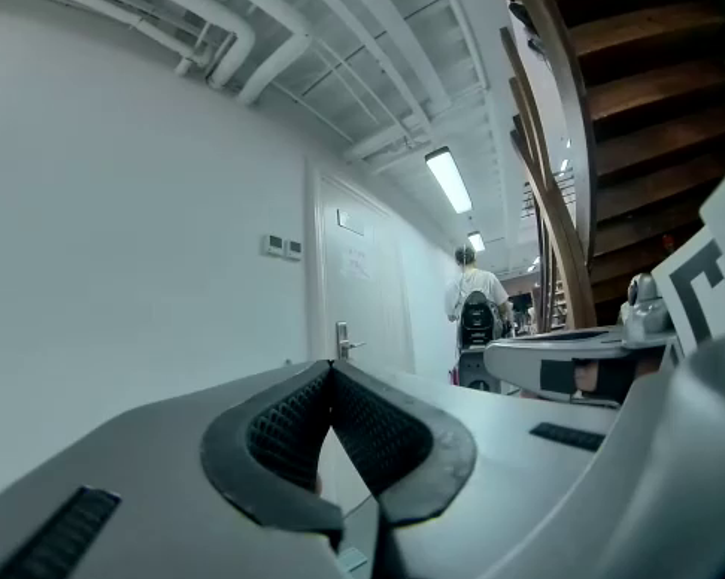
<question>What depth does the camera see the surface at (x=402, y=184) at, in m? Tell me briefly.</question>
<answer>In camera coordinates, the surface at (x=402, y=184) has a depth of 2.590 metres.</answer>
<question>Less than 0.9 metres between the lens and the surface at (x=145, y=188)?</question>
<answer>yep</answer>
